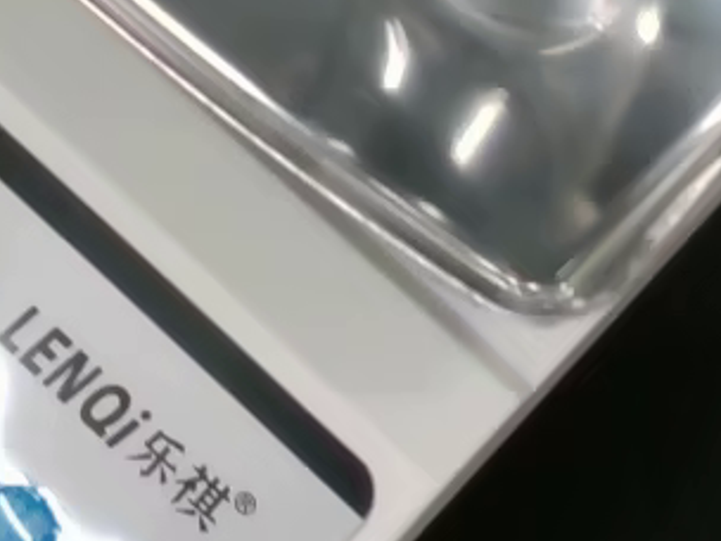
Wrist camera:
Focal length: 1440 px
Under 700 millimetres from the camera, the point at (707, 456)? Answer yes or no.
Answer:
yes
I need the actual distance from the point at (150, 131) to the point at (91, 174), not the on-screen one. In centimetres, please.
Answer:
My estimate is 1.0 centimetres.
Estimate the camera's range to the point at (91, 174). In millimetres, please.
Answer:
The camera is 211 millimetres from the point at (91, 174).
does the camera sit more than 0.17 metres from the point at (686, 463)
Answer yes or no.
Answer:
yes
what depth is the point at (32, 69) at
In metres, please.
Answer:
I'd estimate 0.213 metres.
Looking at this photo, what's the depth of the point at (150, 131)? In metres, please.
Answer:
It's about 0.210 metres away.
